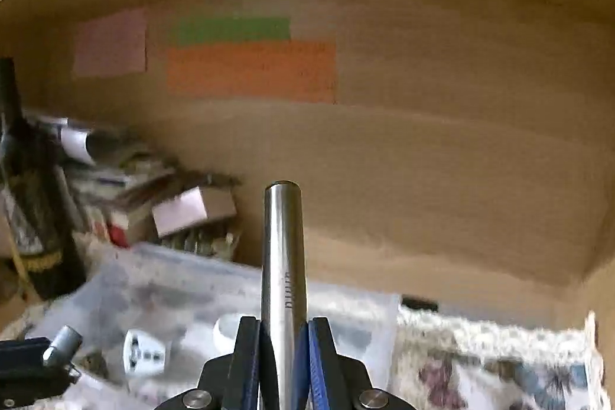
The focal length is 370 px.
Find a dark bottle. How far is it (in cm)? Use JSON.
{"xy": [35, 213], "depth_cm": 33.2}
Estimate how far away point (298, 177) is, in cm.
40.1
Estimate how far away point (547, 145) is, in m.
0.277
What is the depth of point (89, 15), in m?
0.376
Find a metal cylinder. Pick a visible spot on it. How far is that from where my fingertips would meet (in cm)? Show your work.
Where the fingertips would meet: pixel (283, 341), depth ≈ 12.9 cm
Metal cylinder: pixel (284, 256), depth ≈ 13.2 cm
Forward = object depth - fingertip depth = 13.2 - 12.9 = 0.3 cm
Right of the fingertips ≈ 0.0 cm
Down from the fingertips ≈ -3.1 cm
Total distance = √(forward² + right² + down²) = √(0.3² + 0.0² + (-3.1)²) = 3.1 cm
